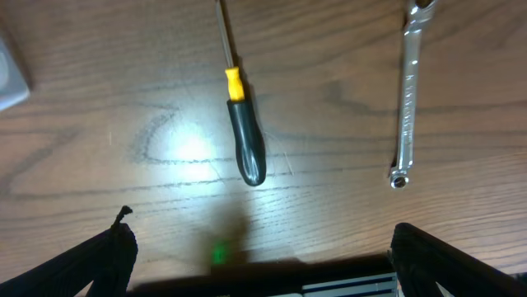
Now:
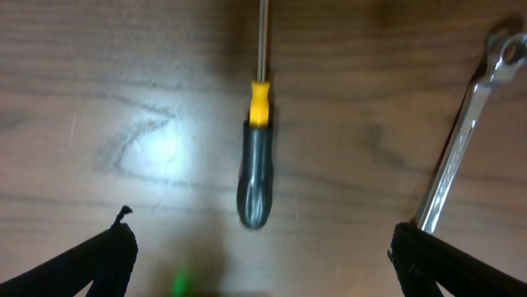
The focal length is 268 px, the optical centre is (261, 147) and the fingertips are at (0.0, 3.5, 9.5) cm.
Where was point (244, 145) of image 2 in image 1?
[231, 119]
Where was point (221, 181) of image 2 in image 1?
[225, 153]
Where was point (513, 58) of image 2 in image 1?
[428, 2]
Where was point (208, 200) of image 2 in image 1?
[219, 170]
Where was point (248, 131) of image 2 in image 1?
[231, 107]
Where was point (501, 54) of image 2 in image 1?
[413, 1]
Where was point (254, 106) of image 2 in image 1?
[230, 86]
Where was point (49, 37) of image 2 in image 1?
[83, 70]
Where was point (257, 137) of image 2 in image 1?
[238, 110]
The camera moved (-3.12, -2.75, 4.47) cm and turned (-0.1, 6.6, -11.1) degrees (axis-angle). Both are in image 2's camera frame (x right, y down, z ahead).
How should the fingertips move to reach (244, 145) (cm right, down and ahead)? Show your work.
In image 1: (231, 119)
Lens distortion: small
With the camera's turn undone = (231, 119) rotated by (0.1, -6.6, 11.1) degrees = (206, 110)
Shift in x = 206 - 244 = -38 px
Pixels from centre = 206 - 261 = -55 px
Depth = (focal length · move right - pixels from centre · move ahead) / shift = (268 · (-3.12) - (-55) · 4.47) / (-38) = (-836.16 - (-245.85)) / (-38) = -590.31 / (-38) = 15.5 cm
Right of the camera = (x - centre x) · depth / focal length = (244 - 261) · 15.5 / 268 = -1.0 cm
Down from the camera = (y - centre y) · depth / focal length = (145 - 147) · 15.5 / 268 = -0.1 cm
From the fingertips = (right, down, depth) - fingertips = (-1.0, -0.1, 15.5) - (0.0, 3.5, 9.5) = (-1.0, -3.6, 6.0) cm
Is that point where the fingertips would close? no
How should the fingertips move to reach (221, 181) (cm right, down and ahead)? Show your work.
In image 1: (225, 153)
Lens distortion: small
With the camera's turn undone = (225, 153) rotated by (0.1, -6.6, 11.1) degrees = (193, 142)
Shift in y = 142 - 181 = -39 px
Pixels from centre = 142 - 147 = -5 px
Depth = (focal length · move down - pixels from centre · move ahead) / shift = (268 · (-2.75) - (-5) · 4.47) / (-39) = (-737 - (-22.35)) / (-39) = -714.65 / (-39) = 18.3 cm
Right of the camera = (x - centre x) · depth / focal length = (221 - 261) · 18.3 / 268 = -2.7 cm
Down from the camera = (y - centre y) · depth / focal length = (181 - 147) · 18.3 / 268 = 2.3 cm
From the fingertips = (right, down, depth) - fingertips = (-2.7, 2.3, 18.3) - (0.0, 3.5, 9.5) = (-2.7, -1.2, 8.8) cm
Is that point where the fingertips would close? no
